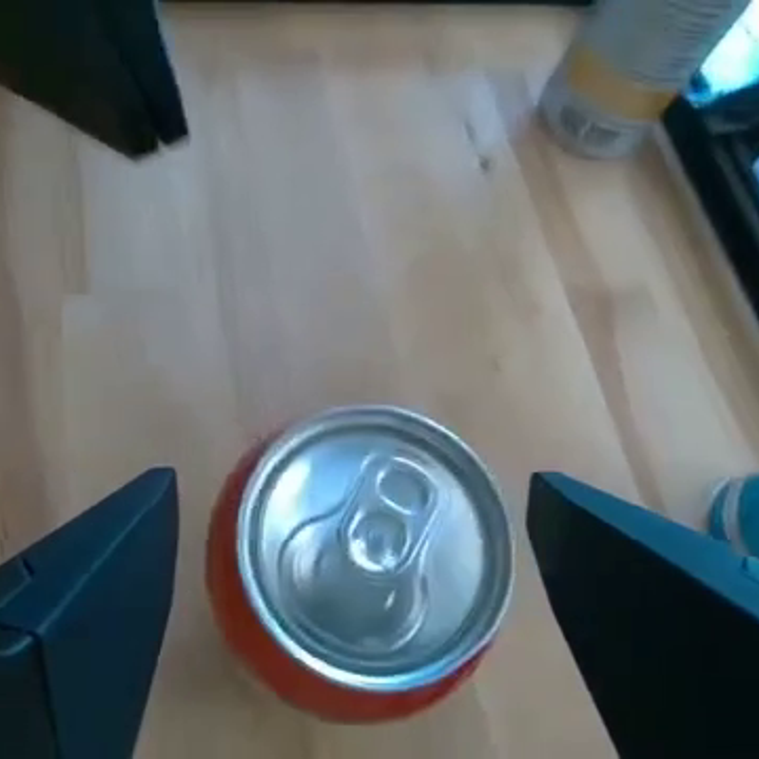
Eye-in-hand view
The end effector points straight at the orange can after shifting 0.000 m left and 0.018 m down.
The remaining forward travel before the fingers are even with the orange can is 0.014 m.
